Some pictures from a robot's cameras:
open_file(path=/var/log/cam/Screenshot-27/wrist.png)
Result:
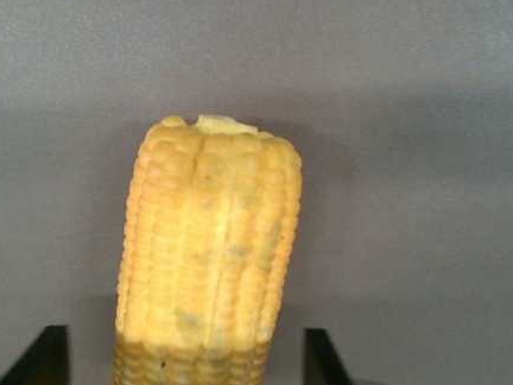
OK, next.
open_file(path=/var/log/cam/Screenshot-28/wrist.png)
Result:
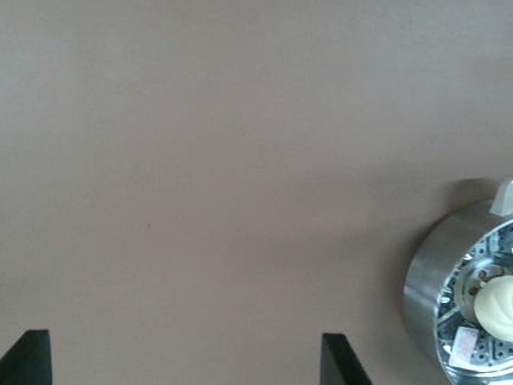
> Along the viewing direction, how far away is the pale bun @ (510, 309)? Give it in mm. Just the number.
574
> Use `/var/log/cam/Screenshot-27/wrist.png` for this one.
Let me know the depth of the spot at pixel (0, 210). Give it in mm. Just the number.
166
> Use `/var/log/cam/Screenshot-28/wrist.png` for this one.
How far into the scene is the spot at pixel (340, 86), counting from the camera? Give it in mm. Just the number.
534
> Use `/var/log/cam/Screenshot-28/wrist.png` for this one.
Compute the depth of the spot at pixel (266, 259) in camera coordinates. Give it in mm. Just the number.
560
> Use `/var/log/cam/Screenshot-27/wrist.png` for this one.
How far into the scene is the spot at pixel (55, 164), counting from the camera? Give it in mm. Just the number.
162
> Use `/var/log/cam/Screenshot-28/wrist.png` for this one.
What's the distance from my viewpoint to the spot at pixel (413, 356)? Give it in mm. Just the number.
615
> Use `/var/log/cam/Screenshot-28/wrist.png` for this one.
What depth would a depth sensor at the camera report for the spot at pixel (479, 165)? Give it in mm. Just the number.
579
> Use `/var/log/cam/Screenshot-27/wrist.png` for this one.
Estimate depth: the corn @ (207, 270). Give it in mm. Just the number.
123
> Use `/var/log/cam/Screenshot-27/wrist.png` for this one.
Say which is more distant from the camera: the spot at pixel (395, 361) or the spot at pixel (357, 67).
spot at pixel (395, 361)
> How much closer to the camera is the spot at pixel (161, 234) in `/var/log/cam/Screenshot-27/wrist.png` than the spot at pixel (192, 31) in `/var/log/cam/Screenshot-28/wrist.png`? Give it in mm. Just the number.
373
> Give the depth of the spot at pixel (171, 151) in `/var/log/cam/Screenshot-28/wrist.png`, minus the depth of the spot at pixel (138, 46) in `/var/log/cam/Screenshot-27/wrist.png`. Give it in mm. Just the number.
365
